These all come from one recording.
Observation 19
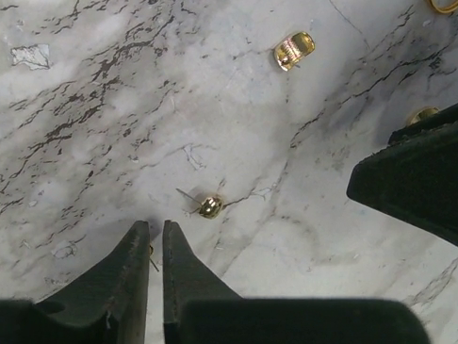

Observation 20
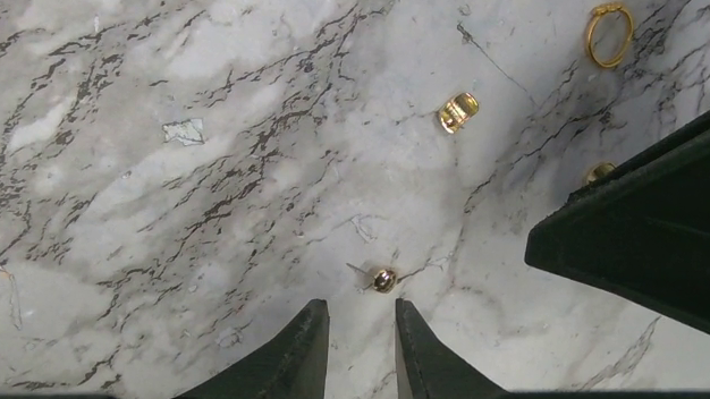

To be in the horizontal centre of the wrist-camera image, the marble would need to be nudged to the right.
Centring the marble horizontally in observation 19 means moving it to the right.
